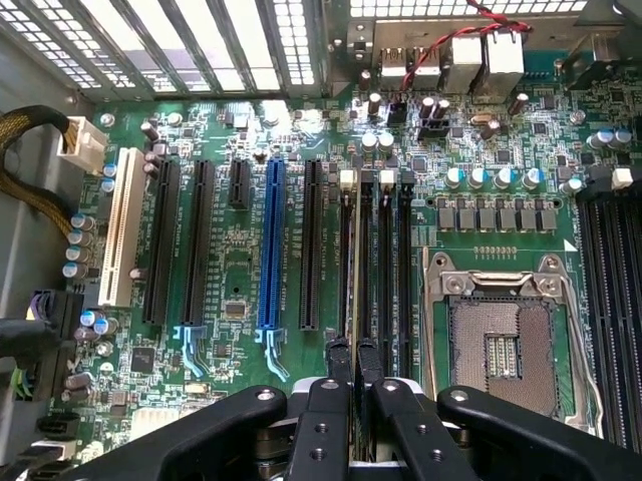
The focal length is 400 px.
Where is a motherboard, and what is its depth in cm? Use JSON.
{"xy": [297, 225], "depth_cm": 21.2}
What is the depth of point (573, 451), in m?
0.078
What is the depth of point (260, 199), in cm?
21.7
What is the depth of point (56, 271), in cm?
21.3
